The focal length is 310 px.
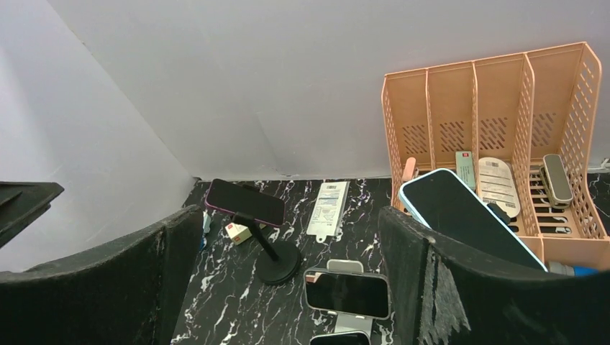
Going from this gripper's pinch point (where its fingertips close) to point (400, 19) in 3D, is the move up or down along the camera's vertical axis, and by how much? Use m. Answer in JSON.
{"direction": "up", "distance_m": 0.301}

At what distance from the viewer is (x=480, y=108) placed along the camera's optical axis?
627 mm

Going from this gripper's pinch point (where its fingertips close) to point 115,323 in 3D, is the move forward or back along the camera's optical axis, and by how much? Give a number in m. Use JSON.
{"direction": "back", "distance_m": 0.070}

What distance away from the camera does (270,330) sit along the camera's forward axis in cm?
62.3

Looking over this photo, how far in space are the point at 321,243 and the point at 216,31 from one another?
532mm

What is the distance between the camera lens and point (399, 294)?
11.8cm

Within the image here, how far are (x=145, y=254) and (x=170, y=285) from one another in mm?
24

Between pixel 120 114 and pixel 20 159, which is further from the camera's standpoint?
pixel 120 114

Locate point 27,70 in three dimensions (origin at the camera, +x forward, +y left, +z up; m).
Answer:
(0.707, 0.637, 0.242)

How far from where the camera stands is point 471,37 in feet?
1.796

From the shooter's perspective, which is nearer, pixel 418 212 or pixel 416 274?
pixel 416 274

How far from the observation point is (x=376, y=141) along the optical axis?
0.769 meters

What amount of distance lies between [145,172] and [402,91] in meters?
0.795

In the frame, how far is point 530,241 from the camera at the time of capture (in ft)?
1.625

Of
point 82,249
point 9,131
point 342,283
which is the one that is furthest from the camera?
point 82,249

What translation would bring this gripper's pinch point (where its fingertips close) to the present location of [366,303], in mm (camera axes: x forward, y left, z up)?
(367, -109, -195)

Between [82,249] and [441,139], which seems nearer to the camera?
[441,139]

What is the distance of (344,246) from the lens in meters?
0.708

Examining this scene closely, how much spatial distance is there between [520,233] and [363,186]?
1.174 feet

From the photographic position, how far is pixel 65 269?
0.237 ft

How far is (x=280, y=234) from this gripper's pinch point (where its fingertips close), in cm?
66.4

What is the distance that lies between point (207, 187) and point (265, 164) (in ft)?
0.829

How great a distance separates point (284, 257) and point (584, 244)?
21.34 inches

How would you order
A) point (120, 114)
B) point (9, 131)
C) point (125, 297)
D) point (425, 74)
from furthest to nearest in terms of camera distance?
1. point (120, 114)
2. point (9, 131)
3. point (425, 74)
4. point (125, 297)

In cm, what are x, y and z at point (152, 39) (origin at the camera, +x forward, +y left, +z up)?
(74.6, 37.1, 32.8)

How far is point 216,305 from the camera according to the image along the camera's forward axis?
708mm

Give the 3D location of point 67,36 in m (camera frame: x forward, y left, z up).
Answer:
(0.782, 0.603, 0.354)
